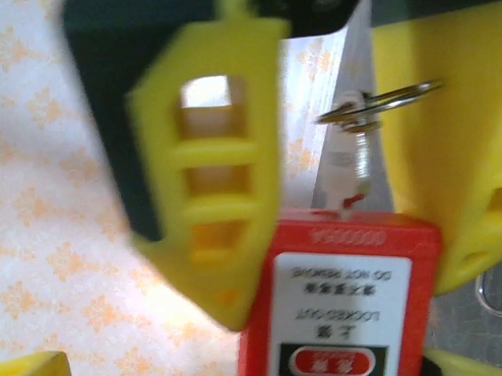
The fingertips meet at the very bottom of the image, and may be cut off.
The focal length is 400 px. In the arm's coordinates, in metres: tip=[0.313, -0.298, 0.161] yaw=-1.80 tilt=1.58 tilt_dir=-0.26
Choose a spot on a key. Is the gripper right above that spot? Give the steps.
Key: pixel (360, 166)
Spot straight below the gripper: (236, 372)
Error right in the picture ≈ 0.051 m
Error up in the picture ≈ 0.013 m
Picture right, in the arm's axes = (cos(yaw), sin(yaw)) = (cos(-1.80), sin(-1.80)) = (-0.227, -0.974)
Picture up, in the arm's axes = (-sin(yaw), cos(yaw)) = (0.974, -0.227)
Move = error right * picture right + error up * picture up = 0.051 * (-0.227, -0.974) + 0.013 * (0.974, -0.227) = (0.001, -0.053) m
Goal = tip + move = (0.313, -0.298) + (0.001, -0.053) = (0.314, -0.351) m
Length of the move = sqrt(0.001^2 + (-0.053)^2) = 0.053 m
Lined up (within 0.02 m)? 0.053 >= 0.02, so no
